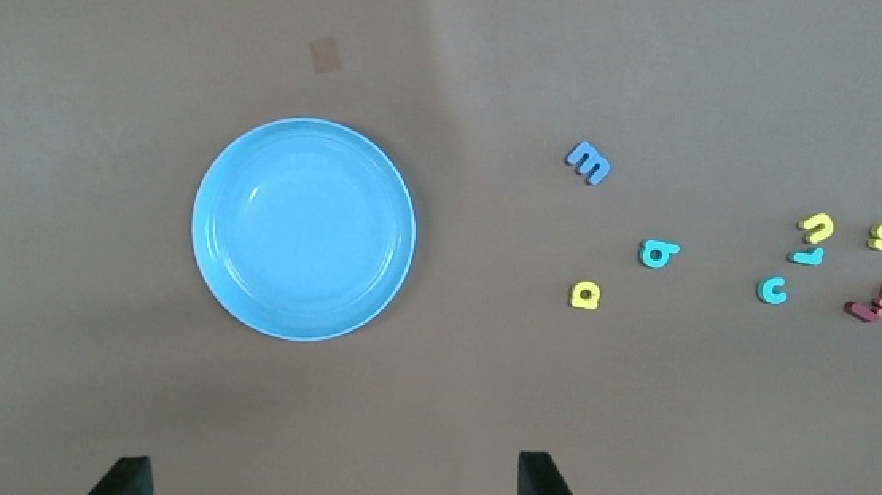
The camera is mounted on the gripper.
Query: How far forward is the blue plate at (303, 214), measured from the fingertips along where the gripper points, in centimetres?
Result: 40.5
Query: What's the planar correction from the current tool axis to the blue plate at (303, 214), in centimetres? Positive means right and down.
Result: -5.8, -4.4
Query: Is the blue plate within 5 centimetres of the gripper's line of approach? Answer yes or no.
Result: No.
